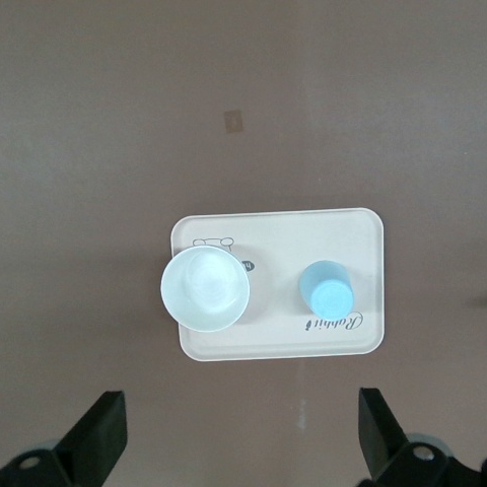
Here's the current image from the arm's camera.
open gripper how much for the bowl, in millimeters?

119 millimeters.

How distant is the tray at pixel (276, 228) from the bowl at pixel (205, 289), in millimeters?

135 millimeters.

